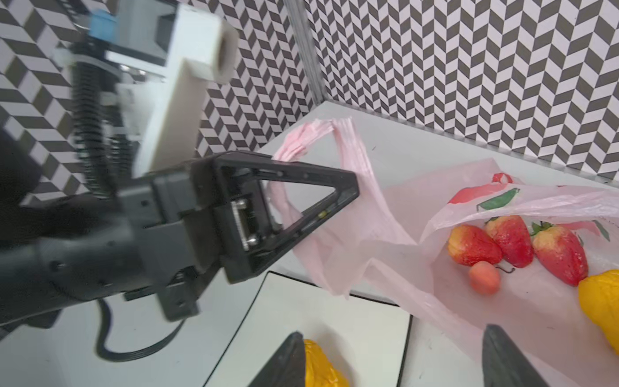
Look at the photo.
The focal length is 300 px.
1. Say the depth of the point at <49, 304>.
18.7cm
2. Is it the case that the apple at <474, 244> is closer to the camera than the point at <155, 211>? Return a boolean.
false
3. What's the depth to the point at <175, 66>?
16.4cm
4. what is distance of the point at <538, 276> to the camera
34.5cm
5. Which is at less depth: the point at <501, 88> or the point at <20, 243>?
the point at <20, 243>
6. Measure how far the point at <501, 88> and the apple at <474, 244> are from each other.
26.8cm
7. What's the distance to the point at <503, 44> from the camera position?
40.2cm
